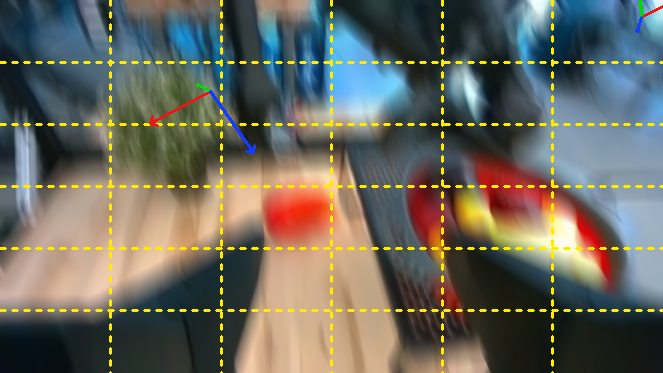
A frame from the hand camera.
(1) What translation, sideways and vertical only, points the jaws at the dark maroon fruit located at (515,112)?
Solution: Right: 5.4 in and up: 0.6 in
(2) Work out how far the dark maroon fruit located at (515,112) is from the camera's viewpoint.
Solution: ~10.4 in
